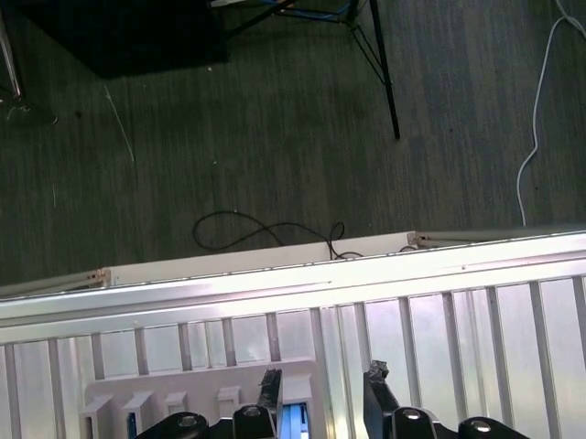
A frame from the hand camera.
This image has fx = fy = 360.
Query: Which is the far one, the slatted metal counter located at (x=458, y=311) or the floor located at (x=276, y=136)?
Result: floor
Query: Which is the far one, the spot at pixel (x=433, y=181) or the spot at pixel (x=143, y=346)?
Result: spot at pixel (x=433, y=181)
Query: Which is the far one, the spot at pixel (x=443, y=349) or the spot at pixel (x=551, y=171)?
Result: spot at pixel (x=551, y=171)
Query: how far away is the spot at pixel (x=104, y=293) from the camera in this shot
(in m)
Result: 0.319
